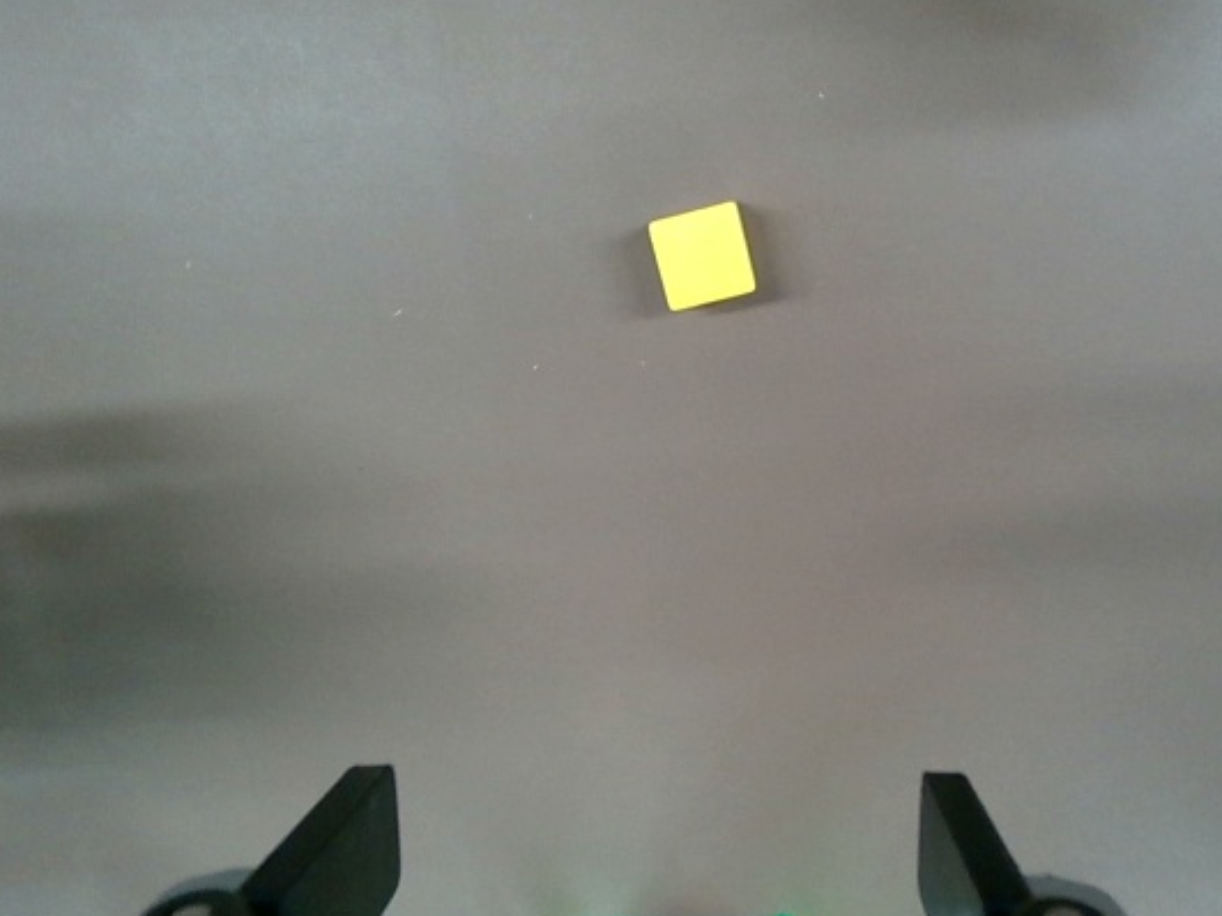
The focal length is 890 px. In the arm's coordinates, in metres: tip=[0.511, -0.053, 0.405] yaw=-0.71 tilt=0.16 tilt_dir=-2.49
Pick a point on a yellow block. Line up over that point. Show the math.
Yellow block: at (703, 254)
Going straight down, the gripper lands at: (724, 390)
Error right in the image ≈ -0.010 m
Error up in the image ≈ 0.085 m
Image right, in the arm's axes = (cos(yaw), sin(yaw)) = (cos(-0.71), sin(-0.71)) = (0.758, -0.652)
Image up, in the arm's axes = (-sin(yaw), cos(yaw)) = (0.652, 0.758)
Move = error right * image right + error up * image up = -0.010 * (0.758, -0.652) + 0.085 * (0.652, 0.758) = (0.048, 0.071) m
Goal = tip + move = (0.511, -0.053) + (0.048, 0.071) = (0.559, 0.018) m
Distance to move = sqrt(0.048^2 + 0.071^2) = 0.086 m
Lined up before moving (within 0.02 m)? 0.086 >= 0.02, so no
